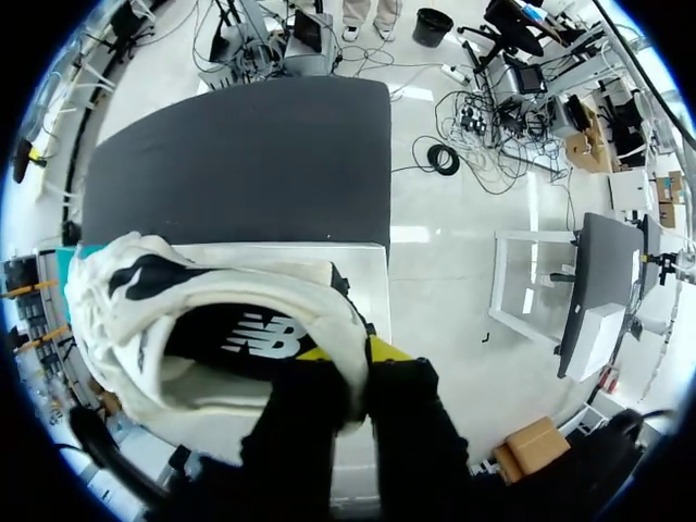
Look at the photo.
Of the surface at (488,104) and the surface at (236,139), the one nearer the lens is the surface at (236,139).
From the viewpoint of this photo, the surface at (482,420) is 56 in away.
The vector from the surface at (236,139) to the surface at (413,285) has a length of 44 in.
